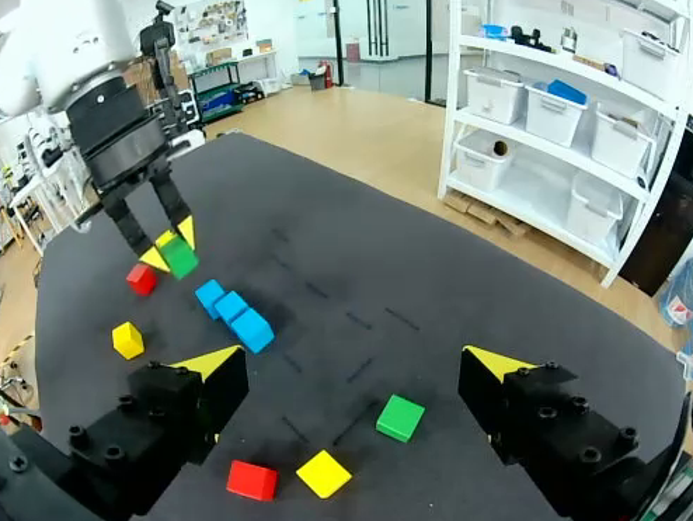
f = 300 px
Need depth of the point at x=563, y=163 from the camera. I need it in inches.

It's 53.9 in away.

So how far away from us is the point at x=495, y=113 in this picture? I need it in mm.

1146 mm, roughly.

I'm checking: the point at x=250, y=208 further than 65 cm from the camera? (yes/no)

no

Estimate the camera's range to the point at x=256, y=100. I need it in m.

Maybe 3.473 m.

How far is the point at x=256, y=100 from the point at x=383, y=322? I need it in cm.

Just about 406.7 cm.

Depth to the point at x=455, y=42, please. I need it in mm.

The depth is 1051 mm.

